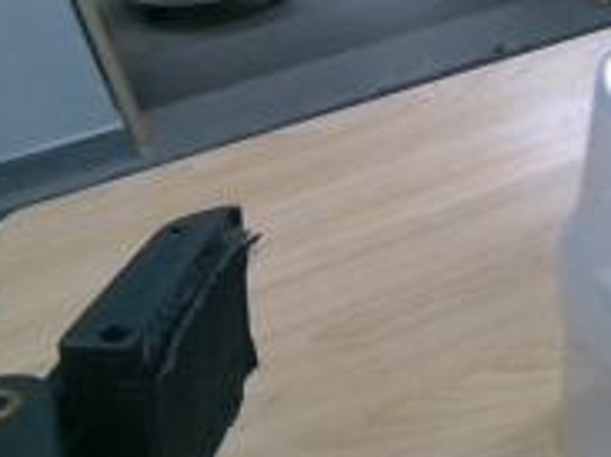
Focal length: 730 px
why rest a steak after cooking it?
Resting lets the juices settle and thicken a bit, so less runs out when you cut it.
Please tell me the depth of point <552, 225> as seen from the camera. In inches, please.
Point <552, 225> sits 15.4 inches from the camera.
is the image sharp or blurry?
It's fairly soft and low-res, with the object at the right edge looking especially blurry.
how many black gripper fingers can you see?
Just one
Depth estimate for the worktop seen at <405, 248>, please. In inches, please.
Along the camera's viewing axis, the worktop seen at <405, 248> is 15.6 inches out.
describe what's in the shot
A black gripper finger with a ragged-edged pad sits over a light wood-grain surface, with a translucent whitish object at the right edge and a grey floor at the top.
